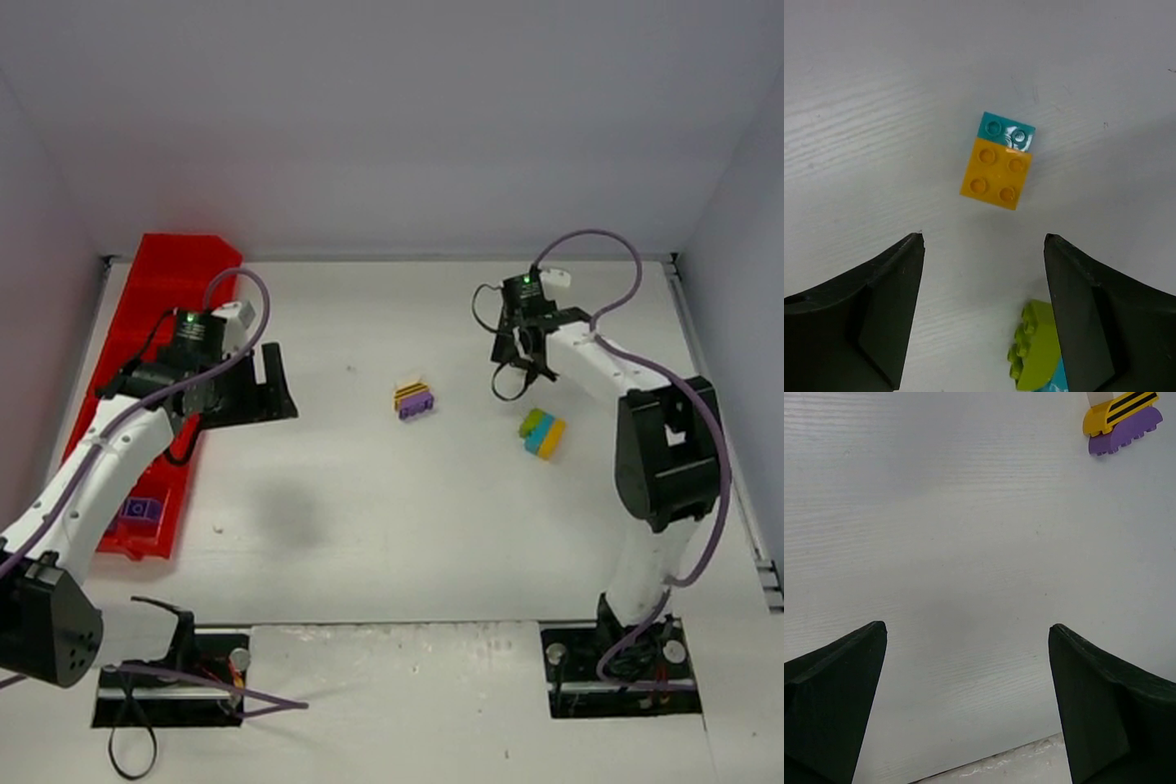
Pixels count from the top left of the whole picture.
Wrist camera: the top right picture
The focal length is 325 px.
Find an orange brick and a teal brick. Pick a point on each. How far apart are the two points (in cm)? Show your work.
Orange brick: at (995, 174), depth: about 17.0 cm
Teal brick: at (1006, 131), depth: about 18.1 cm
Offset in the image plane: about 2.5 cm
Depth offset = 18.1 - 17.0 = 1.1 cm
Distance = sqrt(offset in the image plane^2 + depth offset^2) = sqrt(2.5^2 + 1.1^2) = 2.7 cm
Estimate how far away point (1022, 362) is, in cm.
19.8
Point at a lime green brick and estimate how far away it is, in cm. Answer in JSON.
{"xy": [1039, 346], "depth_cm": 19.3}
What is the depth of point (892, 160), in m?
0.205
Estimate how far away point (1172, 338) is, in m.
0.047
